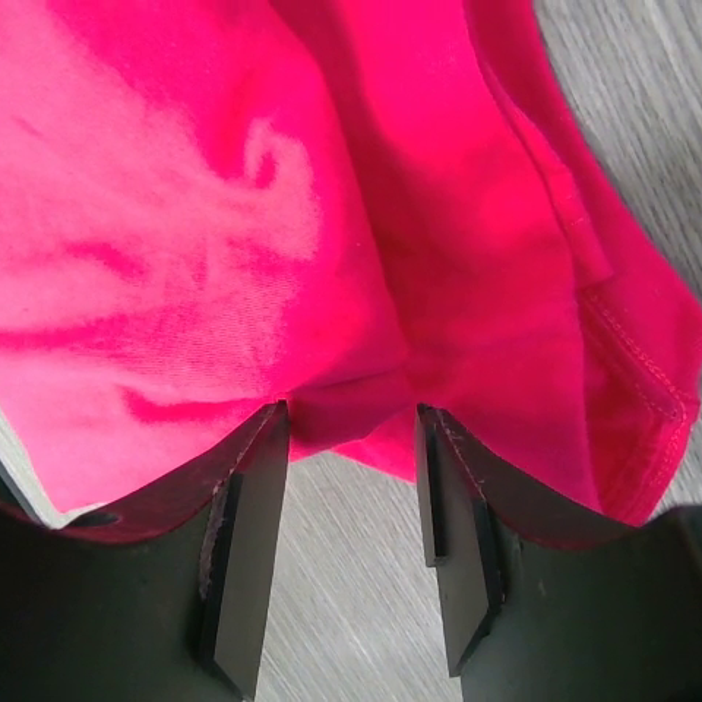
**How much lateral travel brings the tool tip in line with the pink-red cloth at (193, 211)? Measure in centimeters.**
Left: 4.4cm.

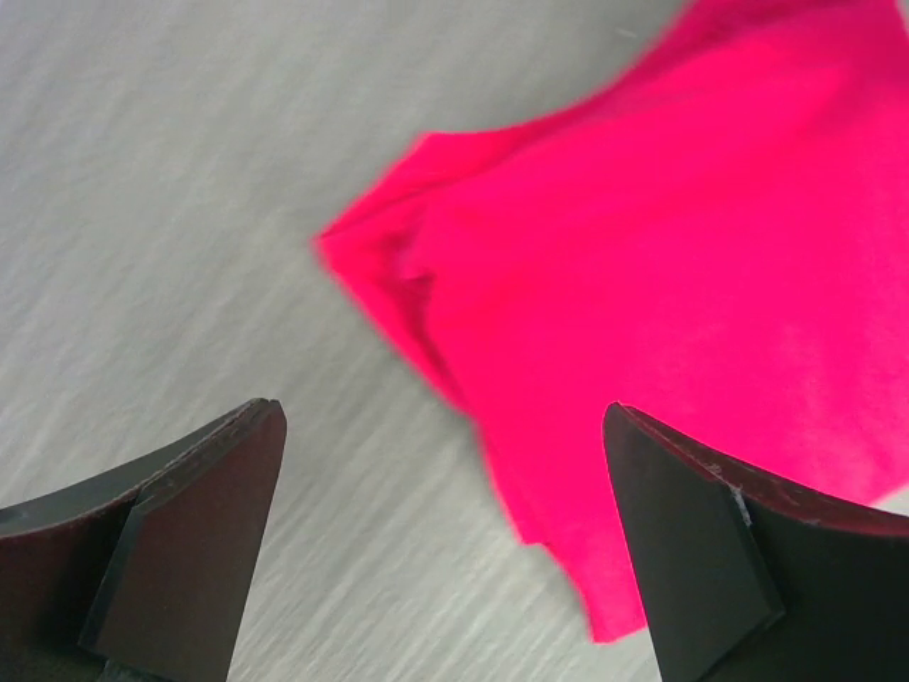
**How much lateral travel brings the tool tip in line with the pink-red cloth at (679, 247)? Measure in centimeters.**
Right: 9.6cm.

